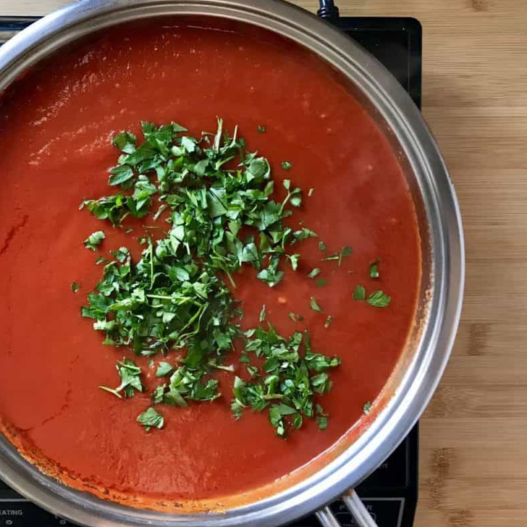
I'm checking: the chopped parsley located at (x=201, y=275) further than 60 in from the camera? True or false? False.
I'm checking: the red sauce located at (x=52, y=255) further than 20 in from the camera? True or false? True.
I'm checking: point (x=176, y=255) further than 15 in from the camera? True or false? True.
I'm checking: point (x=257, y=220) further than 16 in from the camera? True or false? True.
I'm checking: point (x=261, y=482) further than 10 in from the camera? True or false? True.
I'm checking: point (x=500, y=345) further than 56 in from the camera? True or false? False.
